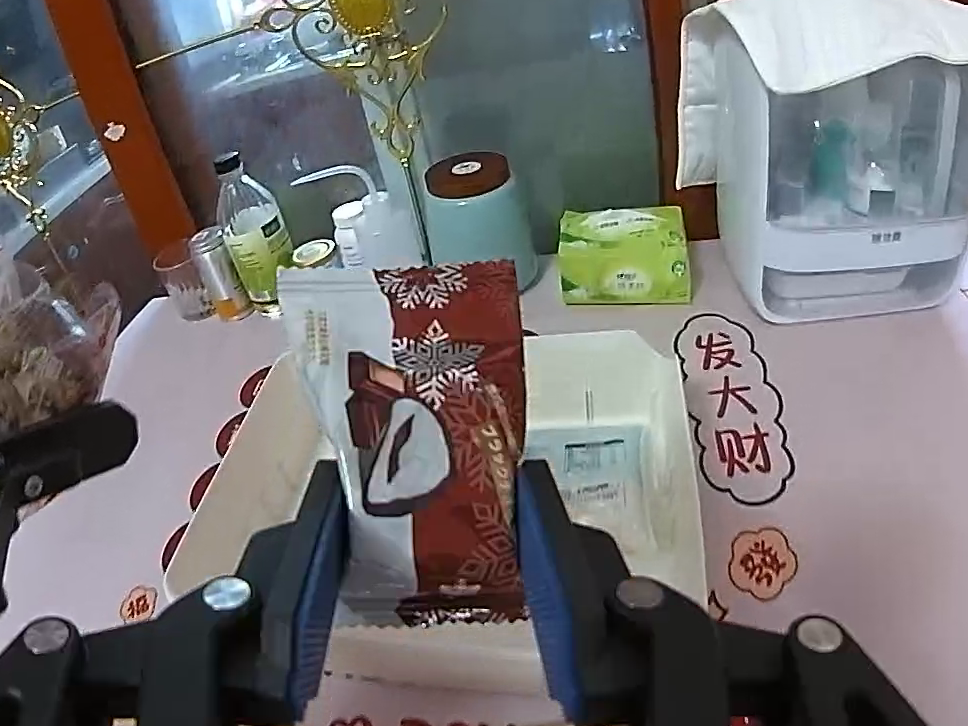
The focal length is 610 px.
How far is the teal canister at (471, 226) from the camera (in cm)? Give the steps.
Actual size ≈ 9.9 cm
Edges: (429, 236), (526, 214)
Size in pixels = √((526 - 429)² + (236 - 214)²) = 99 px
Distance = focal length × actual size / size in pixels = 610 × 9.9 / 99 = 61.0 cm
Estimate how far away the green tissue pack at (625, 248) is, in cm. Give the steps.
Actual size ≈ 9.1 cm
Edges: (625, 209), (625, 303)
Size in pixels = 303 - 209 = 94 px
Distance = focal length × actual size / size in pixels = 610 × 9.1 / 94 = 59.1 cm
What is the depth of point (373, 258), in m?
0.638
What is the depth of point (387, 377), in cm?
11.3
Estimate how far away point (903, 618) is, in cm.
26.1
